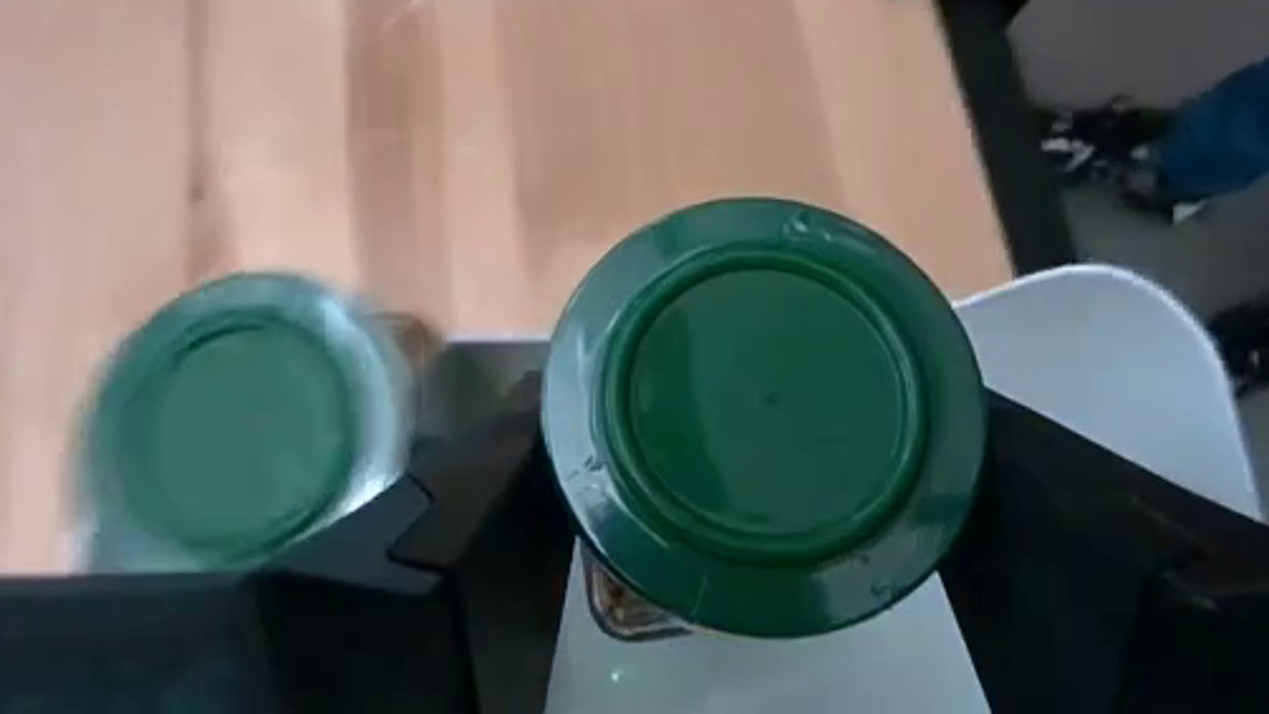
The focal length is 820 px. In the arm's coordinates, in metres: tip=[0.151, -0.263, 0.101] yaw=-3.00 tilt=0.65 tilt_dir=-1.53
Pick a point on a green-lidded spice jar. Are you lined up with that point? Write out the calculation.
Green-lidded spice jar: pixel (763, 407)
Where the gripper would land if it went straight down: (730, 411)
Offset right in the picture ≈ -0.001 m
Offset up in the picture ≈ -0.003 m
Picture right, in the arm's axes = (cos(yaw), sin(yaw)) = (cos(-3.00), sin(-3.00)) = (-0.990, -0.141)
Picture up, in the arm's axes = (-sin(yaw), cos(yaw)) = (0.141, -0.990)
Move = offset right · picture right + offset up · picture up = -0.001 · (-0.990, -0.141) + (-0.003) · (0.141, -0.990) = (0.001, 0.003) m
Target = tip + move = (0.151, -0.263) + (0.001, 0.003) = (0.152, -0.260) m
Distance to move = √(0.001² + 0.003²) = 0.003 m
Lined up (within 0.02 m)? 0.003 < 0.02, so yes
